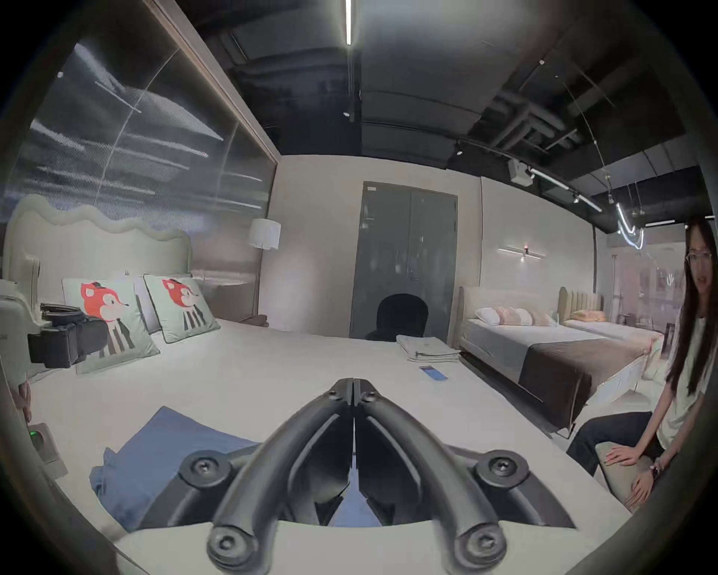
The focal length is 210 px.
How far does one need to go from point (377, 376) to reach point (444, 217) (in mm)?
2751

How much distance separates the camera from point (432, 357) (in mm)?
999

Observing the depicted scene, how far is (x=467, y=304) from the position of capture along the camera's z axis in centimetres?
267.8

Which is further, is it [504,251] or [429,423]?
[504,251]

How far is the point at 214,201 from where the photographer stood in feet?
5.419

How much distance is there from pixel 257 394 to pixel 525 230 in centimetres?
412.2

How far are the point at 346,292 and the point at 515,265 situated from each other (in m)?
2.765

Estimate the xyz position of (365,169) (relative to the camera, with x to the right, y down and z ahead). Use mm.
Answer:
(102, -1770, 2833)

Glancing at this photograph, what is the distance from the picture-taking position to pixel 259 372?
2.321 feet

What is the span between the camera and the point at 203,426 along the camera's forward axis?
348 mm

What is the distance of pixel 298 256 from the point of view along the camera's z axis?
2.876 metres

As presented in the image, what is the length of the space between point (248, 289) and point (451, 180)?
3351 mm

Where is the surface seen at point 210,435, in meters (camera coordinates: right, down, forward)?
(-0.339, 0.334, 0.330)

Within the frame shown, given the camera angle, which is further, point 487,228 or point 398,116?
point 487,228

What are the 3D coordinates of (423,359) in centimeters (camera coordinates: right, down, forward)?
(32.1, 35.0, 99.1)

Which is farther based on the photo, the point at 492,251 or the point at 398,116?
the point at 492,251

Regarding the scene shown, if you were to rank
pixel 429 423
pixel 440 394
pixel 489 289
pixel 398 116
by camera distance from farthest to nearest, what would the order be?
pixel 489 289, pixel 398 116, pixel 440 394, pixel 429 423

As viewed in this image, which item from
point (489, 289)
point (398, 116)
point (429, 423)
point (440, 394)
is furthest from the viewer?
point (489, 289)

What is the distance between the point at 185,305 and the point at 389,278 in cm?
243.0

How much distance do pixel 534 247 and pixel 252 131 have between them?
15.101 ft

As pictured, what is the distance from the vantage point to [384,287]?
290.9 centimetres

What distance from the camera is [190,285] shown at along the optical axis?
1052 mm

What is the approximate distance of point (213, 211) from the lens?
1.676 meters
